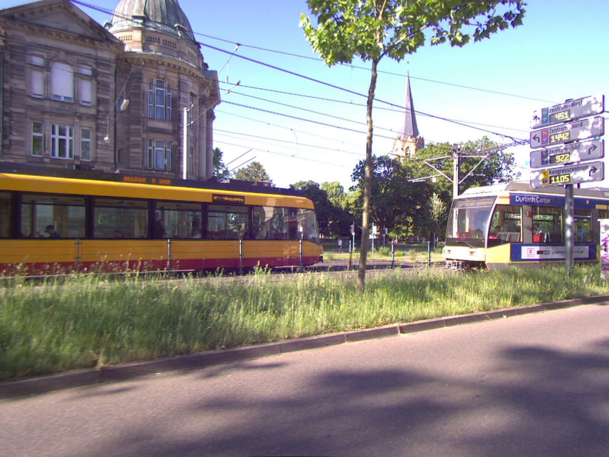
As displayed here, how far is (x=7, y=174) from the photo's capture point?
10.1 metres

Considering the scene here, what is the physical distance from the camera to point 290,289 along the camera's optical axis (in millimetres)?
6776

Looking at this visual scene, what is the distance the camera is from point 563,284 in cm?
889

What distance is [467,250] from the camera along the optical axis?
12809 millimetres

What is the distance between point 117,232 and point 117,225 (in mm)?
249

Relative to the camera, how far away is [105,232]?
1139 centimetres

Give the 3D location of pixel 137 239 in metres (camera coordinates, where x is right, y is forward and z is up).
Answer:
(-5.37, 11.87, -0.35)

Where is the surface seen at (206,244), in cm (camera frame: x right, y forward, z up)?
(-348, 1310, -55)

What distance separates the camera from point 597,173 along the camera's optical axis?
396 inches

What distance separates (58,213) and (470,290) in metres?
10.9

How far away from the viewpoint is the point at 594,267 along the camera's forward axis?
1135cm

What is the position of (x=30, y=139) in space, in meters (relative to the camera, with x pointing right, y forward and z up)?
(-21.41, 28.71, 6.66)

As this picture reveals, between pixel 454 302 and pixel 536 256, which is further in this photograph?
pixel 536 256

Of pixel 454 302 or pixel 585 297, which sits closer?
pixel 454 302

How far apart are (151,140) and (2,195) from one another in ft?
86.5

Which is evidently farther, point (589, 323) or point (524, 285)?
point (524, 285)

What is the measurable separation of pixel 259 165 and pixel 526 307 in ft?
212

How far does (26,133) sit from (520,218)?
33.3 metres

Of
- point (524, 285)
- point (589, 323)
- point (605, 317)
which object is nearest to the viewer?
point (589, 323)

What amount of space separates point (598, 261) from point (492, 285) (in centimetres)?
512

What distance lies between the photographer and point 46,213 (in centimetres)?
1260

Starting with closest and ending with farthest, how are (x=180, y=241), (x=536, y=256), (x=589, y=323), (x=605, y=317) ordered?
(x=589, y=323)
(x=605, y=317)
(x=180, y=241)
(x=536, y=256)

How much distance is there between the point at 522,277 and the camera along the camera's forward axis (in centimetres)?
936
